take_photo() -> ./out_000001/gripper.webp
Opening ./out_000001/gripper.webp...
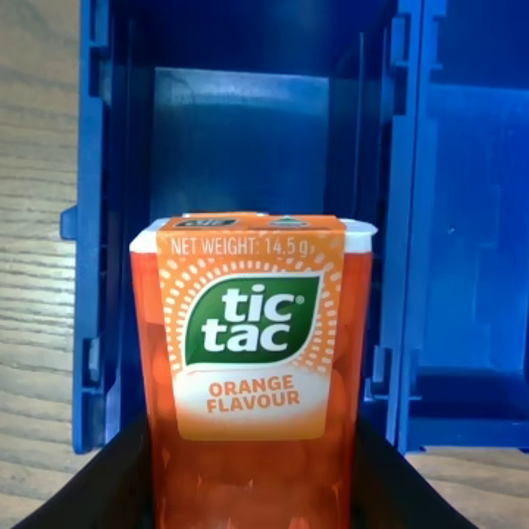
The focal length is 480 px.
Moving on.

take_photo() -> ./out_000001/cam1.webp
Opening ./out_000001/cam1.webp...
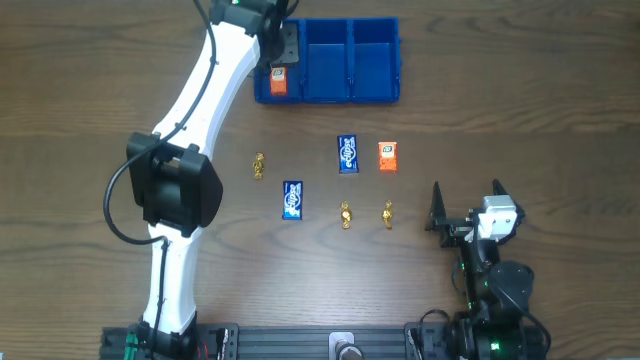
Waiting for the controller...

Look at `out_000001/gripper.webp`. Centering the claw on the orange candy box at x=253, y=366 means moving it 0.002 m to the right and 0.029 m up.
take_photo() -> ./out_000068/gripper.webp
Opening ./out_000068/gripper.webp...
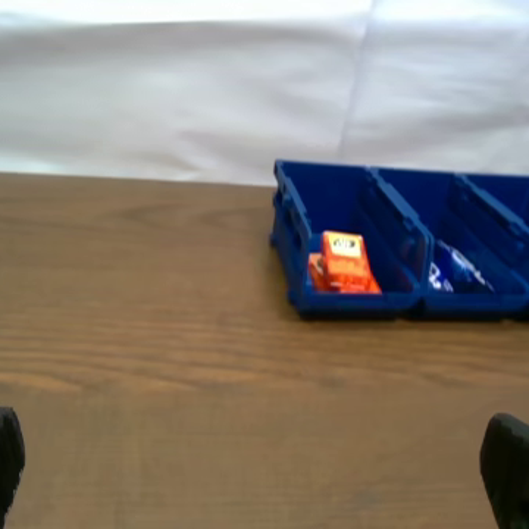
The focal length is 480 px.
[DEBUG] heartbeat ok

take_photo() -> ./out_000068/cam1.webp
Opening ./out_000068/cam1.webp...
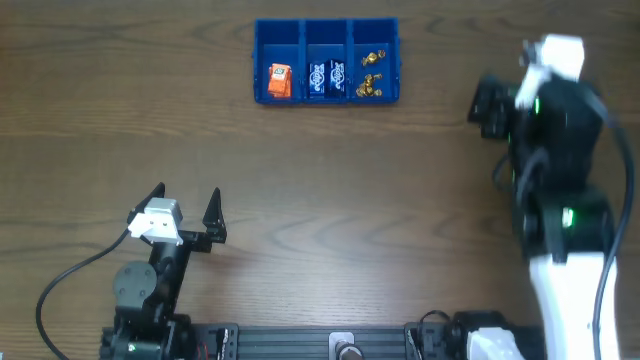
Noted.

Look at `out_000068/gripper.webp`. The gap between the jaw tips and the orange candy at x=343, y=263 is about 0.312 m.
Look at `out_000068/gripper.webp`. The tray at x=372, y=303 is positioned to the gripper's right.
